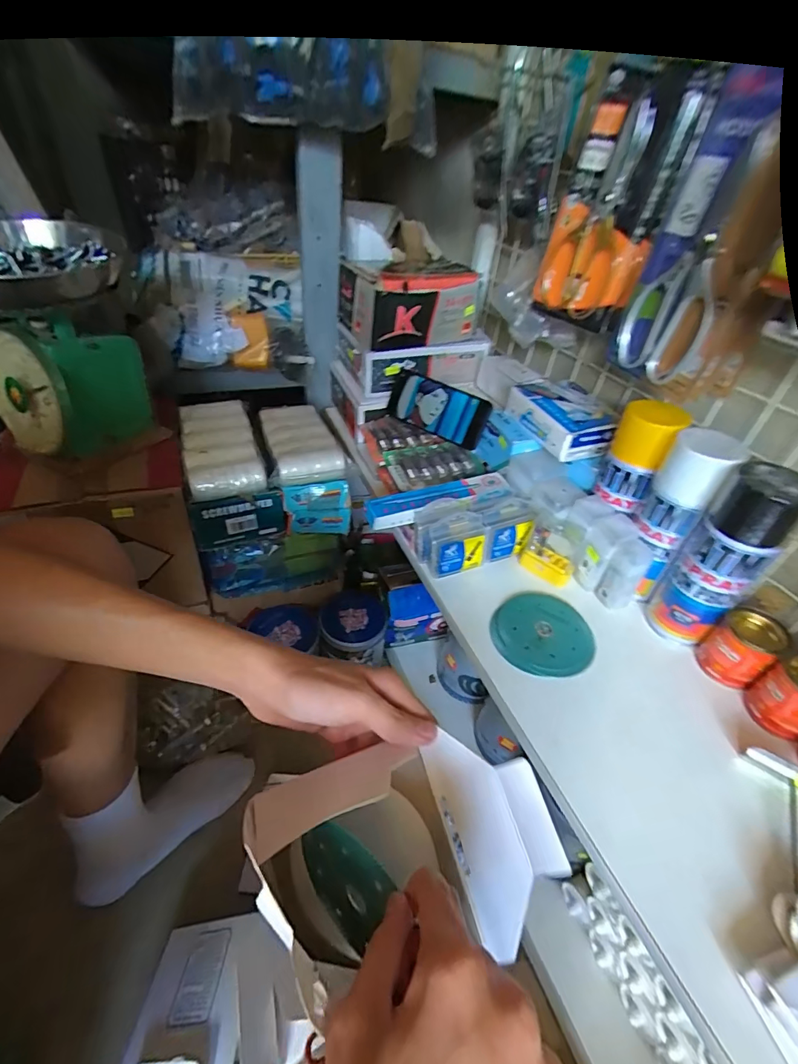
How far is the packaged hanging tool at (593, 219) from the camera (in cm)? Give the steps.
Edges: (643, 97), (573, 318)
Actual size parallel to the image plane: about 26.9 cm
Apparent size = sqrt((643 - 573)^2 + (318 - 97)^2) = 232 px
Focal length: about 450 px
Depth = focal length * actual size / apparent size = 450 * 26.9 / 232 = 52.2 cm
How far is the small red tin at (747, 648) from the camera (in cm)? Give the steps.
Edges: (772, 617), (711, 679)
Actual size parallel to the image plane: about 8.9 cm
Apparent size = sqrt((772 - 711)^2 + (679 - 617)^2) = 87 px
Depth = focal length * actual size / apparent size = 450 * 8.9 / 87 = 46.0 cm
